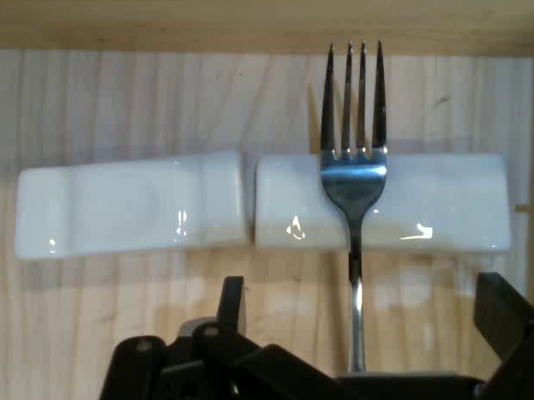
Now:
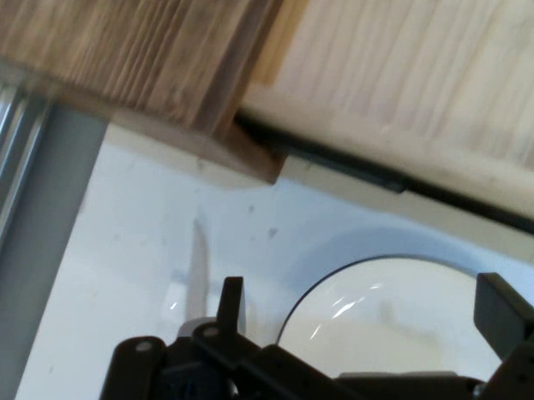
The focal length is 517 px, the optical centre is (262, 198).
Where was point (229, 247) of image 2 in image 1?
out of view
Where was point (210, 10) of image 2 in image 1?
out of view
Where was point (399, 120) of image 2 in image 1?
out of view
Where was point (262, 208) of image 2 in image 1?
out of view
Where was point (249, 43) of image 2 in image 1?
out of view
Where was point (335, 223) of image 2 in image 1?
out of view
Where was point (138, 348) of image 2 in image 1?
on the gripper
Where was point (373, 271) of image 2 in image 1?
out of view
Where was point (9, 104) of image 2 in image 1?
out of view
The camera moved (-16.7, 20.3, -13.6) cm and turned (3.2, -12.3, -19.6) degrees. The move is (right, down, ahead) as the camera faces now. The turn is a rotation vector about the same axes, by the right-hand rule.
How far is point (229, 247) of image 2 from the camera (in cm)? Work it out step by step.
Match in image 1: out of view, so can't triangulate
Depth by eye ~ 42.9 cm
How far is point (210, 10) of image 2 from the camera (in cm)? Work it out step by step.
Match in image 1: out of view, so can't triangulate
Depth by eye ~ 31.7 cm
